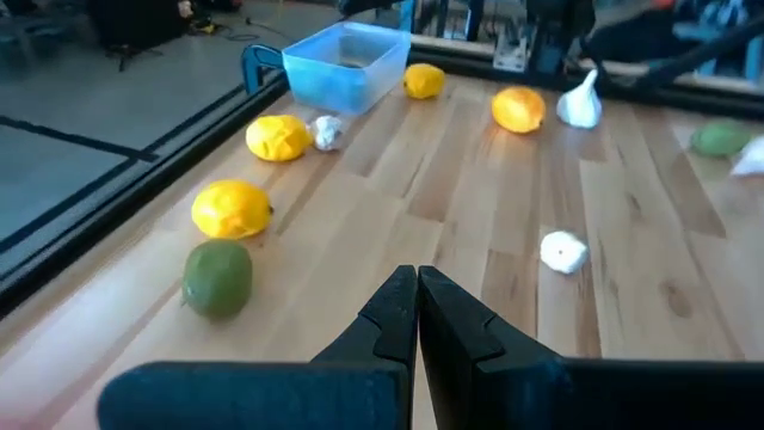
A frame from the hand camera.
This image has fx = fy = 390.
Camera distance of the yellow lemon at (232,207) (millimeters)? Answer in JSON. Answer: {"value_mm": 308}
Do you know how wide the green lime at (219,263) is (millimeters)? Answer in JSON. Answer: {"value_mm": 45}
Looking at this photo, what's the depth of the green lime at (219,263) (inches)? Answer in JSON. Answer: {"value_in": 10}
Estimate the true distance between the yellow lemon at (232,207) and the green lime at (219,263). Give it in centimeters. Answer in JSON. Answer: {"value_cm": 6}
